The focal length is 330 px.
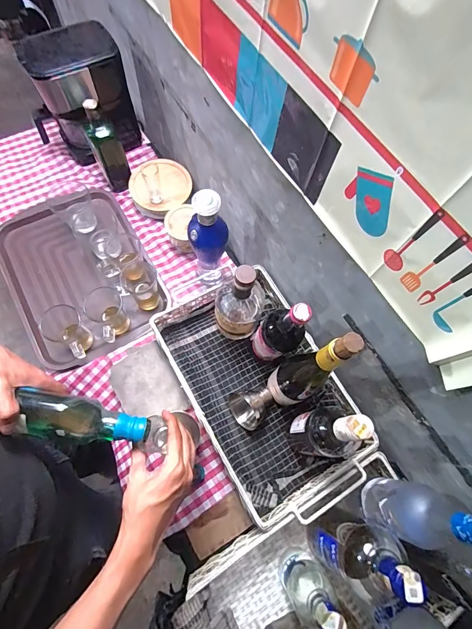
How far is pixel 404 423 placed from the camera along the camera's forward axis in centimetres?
51.5

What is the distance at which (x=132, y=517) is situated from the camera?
400mm

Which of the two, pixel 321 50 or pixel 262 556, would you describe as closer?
pixel 321 50

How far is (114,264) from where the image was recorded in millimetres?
718

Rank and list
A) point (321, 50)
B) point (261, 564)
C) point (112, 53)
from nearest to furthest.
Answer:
point (321, 50) < point (261, 564) < point (112, 53)

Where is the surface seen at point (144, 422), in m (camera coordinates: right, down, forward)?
(-0.123, 0.145, 0.455)

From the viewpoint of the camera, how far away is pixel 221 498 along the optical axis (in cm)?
61.0

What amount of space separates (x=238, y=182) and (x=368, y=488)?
0.578m

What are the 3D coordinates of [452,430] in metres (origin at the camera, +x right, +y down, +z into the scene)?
(0.274, 0.146, 0.424)

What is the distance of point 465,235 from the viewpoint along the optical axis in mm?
284

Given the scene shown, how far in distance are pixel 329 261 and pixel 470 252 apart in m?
0.213

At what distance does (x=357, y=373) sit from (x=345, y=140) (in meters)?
0.374

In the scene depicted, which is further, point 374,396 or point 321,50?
point 374,396

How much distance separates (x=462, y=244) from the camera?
0.289m

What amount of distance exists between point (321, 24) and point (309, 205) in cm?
20.1

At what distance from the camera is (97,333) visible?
750 millimetres

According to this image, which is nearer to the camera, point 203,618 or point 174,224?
point 203,618

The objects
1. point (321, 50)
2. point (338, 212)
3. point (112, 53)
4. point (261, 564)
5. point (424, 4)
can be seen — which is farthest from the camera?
point (112, 53)

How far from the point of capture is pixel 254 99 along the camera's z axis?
453 millimetres

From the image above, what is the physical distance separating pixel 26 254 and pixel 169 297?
0.380m

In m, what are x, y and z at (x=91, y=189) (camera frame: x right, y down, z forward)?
(-0.378, -0.329, 0.865)

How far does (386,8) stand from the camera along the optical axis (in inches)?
9.59

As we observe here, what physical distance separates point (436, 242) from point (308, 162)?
0.192 meters
